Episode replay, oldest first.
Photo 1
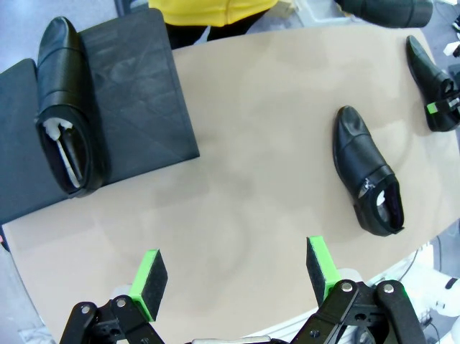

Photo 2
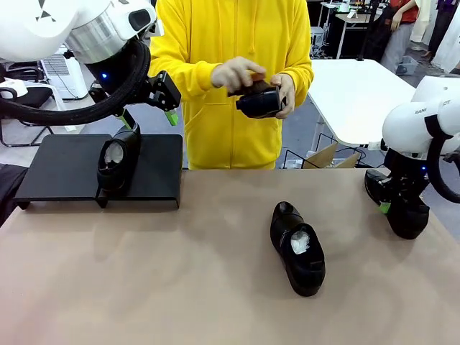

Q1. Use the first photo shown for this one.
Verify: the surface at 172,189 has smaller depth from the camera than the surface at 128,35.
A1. no

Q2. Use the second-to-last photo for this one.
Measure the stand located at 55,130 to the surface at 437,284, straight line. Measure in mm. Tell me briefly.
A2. That's roughly 954 millimetres.

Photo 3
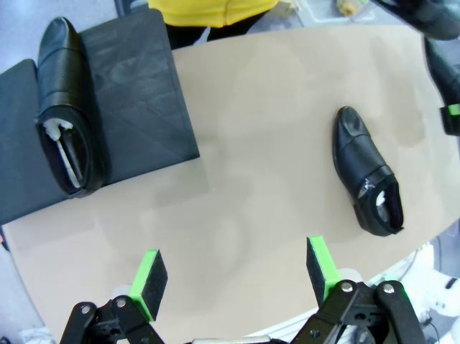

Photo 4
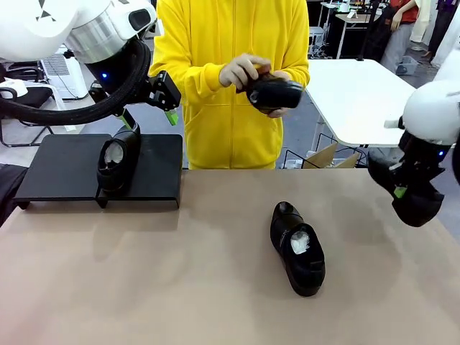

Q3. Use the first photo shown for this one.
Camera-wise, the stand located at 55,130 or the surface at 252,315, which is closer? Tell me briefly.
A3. The nearer one is the stand located at 55,130.

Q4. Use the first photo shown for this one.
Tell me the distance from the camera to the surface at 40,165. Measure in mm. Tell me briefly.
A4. Maybe 348 millimetres.

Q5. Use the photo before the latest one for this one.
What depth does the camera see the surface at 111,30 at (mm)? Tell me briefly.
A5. That's 324 millimetres.

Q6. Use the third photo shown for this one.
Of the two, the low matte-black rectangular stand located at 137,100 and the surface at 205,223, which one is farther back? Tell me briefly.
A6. The surface at 205,223 is the more distant one.

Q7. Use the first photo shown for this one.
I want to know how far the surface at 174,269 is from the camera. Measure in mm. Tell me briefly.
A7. Estimated at 461 millimetres.

